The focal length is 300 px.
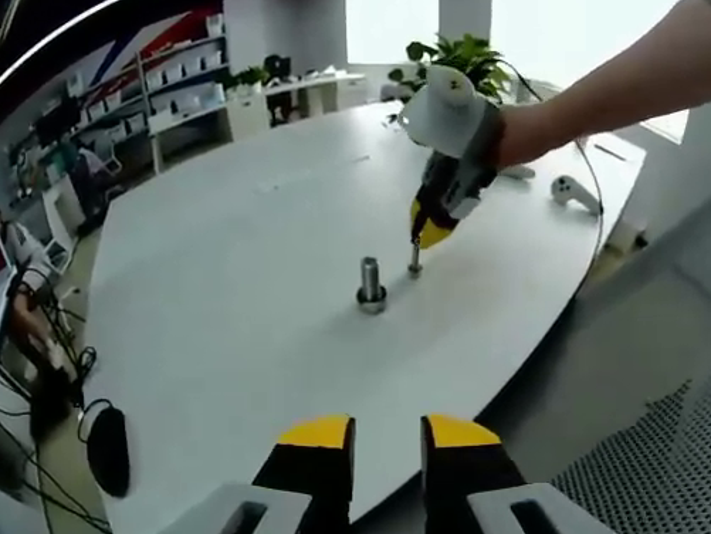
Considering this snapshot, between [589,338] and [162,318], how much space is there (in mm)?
574

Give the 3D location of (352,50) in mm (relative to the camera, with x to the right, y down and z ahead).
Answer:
(-118, -3056, 3445)

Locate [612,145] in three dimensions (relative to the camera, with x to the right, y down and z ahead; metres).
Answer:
(1.247, -0.637, 0.990)

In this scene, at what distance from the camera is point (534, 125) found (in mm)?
225

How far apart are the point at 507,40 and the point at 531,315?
9.151 ft

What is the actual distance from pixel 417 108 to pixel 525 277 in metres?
0.281

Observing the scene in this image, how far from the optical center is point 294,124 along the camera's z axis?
1.169 metres

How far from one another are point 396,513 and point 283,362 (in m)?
0.199

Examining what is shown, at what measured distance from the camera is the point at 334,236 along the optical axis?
19.26 inches

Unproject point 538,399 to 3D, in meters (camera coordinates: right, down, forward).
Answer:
(0.184, 0.134, 0.242)

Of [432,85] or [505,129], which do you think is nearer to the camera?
[432,85]

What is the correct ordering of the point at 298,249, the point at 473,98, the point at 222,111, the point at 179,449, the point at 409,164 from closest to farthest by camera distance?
the point at 473,98, the point at 179,449, the point at 298,249, the point at 409,164, the point at 222,111

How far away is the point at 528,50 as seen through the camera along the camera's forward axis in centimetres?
174.6

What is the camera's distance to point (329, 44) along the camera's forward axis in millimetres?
3647

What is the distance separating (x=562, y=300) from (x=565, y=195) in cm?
31.7

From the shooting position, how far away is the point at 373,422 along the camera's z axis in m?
0.257

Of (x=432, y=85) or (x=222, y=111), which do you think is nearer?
(x=432, y=85)

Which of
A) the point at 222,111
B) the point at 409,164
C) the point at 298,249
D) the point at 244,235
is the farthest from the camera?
the point at 222,111

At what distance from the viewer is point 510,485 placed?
5.7 centimetres

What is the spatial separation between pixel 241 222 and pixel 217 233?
53mm

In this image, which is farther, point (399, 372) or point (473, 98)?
point (399, 372)

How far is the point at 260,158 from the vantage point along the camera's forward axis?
33.64 inches

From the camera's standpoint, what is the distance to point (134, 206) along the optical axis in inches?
29.56
